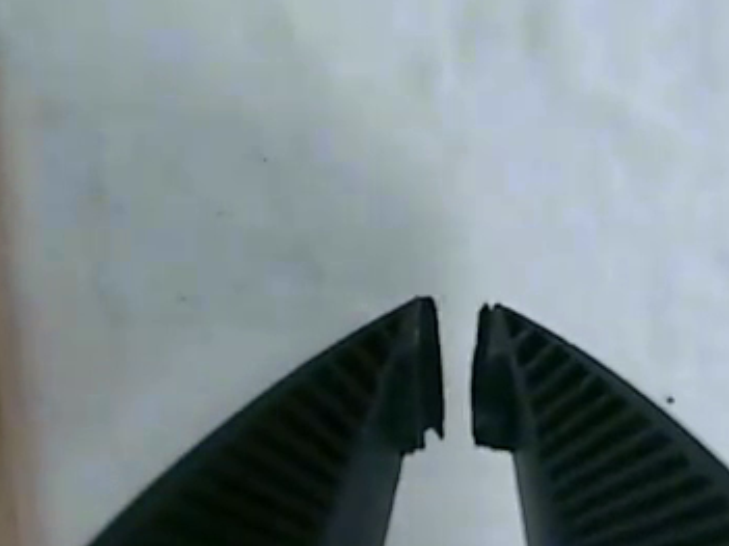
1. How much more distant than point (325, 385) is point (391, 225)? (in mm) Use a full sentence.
How much farther point (391, 225) is than point (325, 385) from the camera: 22 millimeters.
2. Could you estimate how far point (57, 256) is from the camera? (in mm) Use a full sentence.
The z-distance from the camera to point (57, 256) is 140 millimeters.
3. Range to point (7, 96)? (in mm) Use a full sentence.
The z-distance from the camera to point (7, 96) is 134 millimeters.
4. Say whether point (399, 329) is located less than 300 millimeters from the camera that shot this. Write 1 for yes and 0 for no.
1
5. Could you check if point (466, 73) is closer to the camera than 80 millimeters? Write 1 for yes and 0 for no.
0
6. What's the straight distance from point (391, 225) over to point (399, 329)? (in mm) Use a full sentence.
The distance of point (391, 225) from point (399, 329) is about 19 millimeters.
